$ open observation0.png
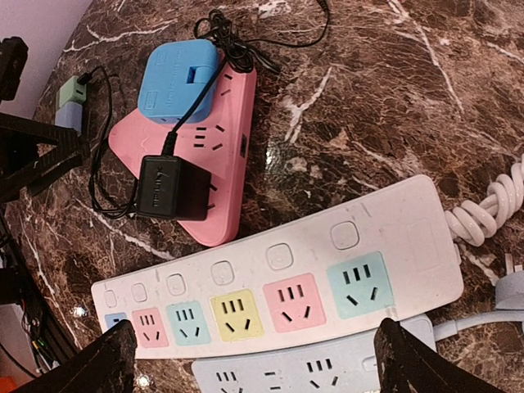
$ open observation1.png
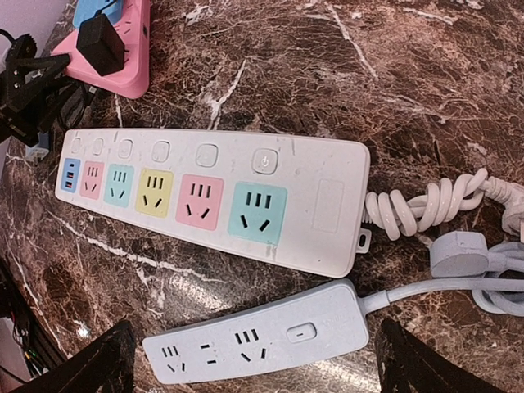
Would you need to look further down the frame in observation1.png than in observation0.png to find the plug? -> no
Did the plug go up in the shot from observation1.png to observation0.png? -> no
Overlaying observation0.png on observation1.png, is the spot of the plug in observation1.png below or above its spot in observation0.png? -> above
